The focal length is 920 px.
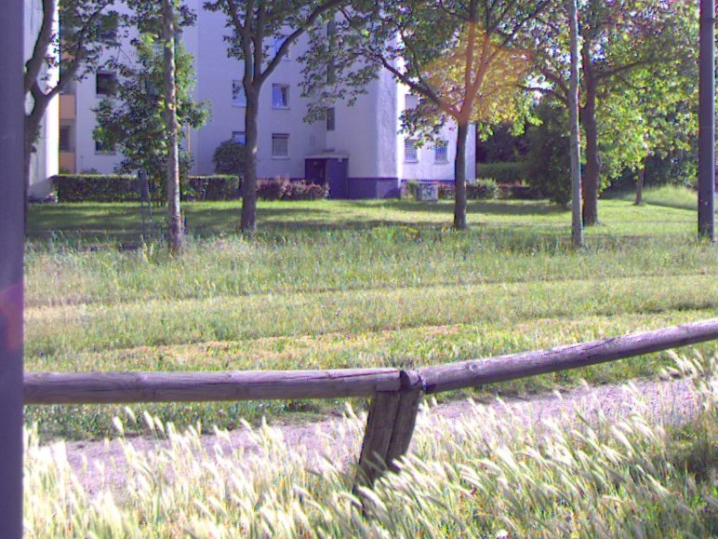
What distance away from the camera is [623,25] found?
108 ft

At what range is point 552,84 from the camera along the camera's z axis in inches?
1571

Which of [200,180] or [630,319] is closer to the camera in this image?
[630,319]

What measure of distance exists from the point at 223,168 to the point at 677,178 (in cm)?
3906

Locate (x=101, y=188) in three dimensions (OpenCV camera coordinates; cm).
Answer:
(-1172, -353, 4094)

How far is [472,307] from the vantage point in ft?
32.0

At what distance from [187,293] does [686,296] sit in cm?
587

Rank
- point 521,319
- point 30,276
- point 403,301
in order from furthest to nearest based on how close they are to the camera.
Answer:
1. point 30,276
2. point 403,301
3. point 521,319

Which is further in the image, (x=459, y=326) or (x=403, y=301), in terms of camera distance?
(x=403, y=301)

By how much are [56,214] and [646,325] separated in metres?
23.6

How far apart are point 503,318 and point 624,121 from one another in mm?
34265

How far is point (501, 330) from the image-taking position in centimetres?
827

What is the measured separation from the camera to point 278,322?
8.80 metres

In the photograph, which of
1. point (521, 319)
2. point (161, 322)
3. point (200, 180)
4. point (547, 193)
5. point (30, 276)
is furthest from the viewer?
point (547, 193)

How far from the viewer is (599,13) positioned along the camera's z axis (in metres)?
33.3

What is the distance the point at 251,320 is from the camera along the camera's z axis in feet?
28.1

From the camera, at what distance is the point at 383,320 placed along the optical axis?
29.9 feet

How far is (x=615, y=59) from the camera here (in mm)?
35016

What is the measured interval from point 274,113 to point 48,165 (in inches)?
613

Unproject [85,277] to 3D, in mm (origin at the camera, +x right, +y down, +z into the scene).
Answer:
(-3436, 98, 11346)

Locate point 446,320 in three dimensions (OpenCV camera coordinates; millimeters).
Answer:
(844, 467, 9041)

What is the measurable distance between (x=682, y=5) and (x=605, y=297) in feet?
69.7

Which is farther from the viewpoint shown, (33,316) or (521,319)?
(521,319)
